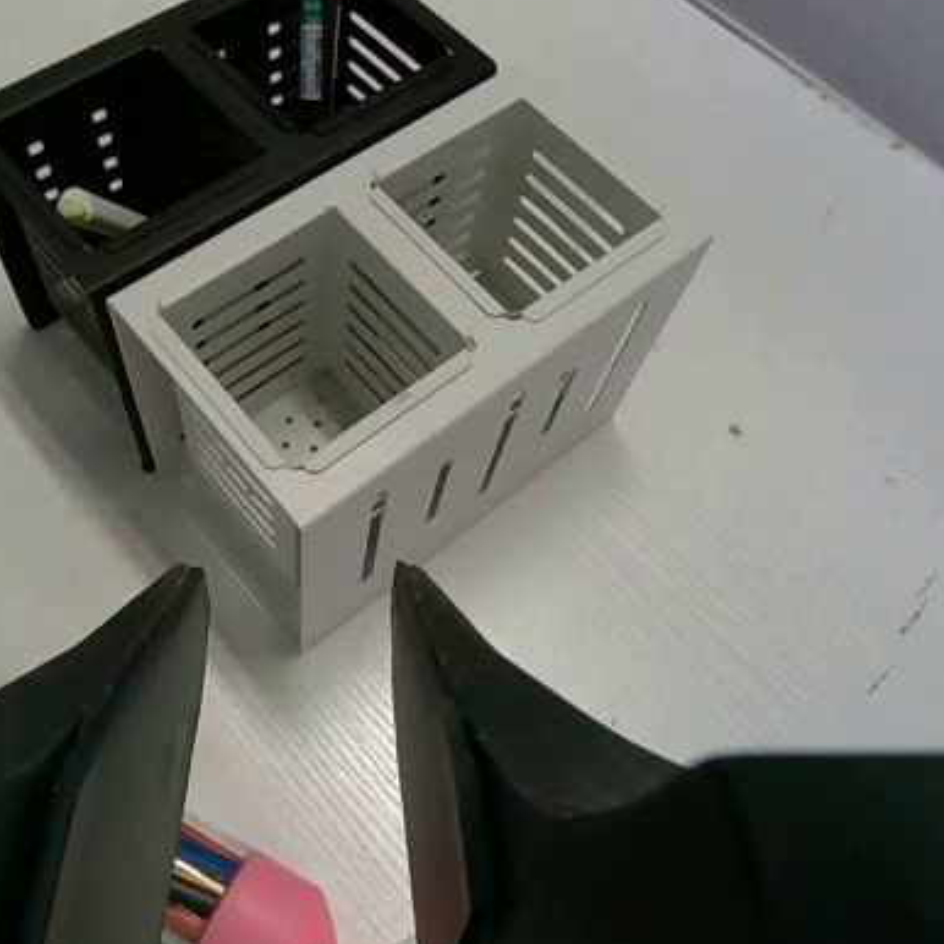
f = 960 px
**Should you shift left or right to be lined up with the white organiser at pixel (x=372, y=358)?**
right

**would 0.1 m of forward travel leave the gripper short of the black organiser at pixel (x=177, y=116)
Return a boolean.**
True

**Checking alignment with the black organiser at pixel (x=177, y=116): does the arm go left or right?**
left

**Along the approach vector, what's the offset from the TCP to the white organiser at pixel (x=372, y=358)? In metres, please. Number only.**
0.201

